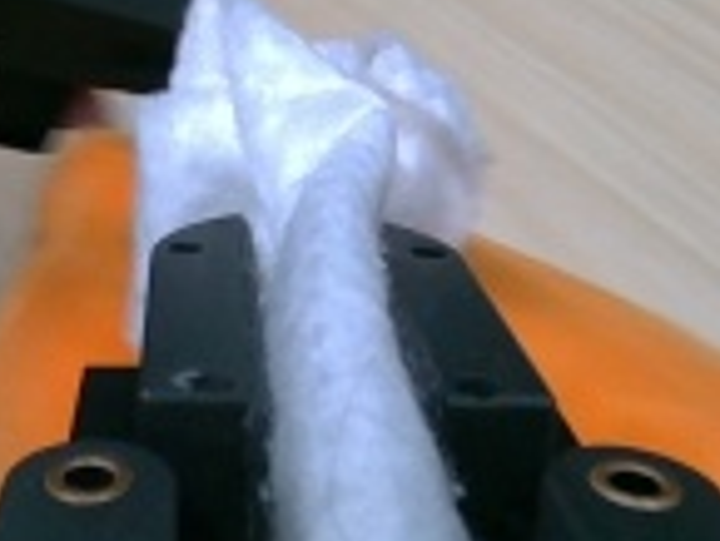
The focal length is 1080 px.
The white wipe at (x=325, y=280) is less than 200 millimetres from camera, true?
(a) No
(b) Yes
b
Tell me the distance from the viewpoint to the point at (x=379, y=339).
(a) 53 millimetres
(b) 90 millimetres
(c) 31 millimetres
b
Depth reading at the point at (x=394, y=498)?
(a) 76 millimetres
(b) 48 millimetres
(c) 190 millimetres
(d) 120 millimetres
a
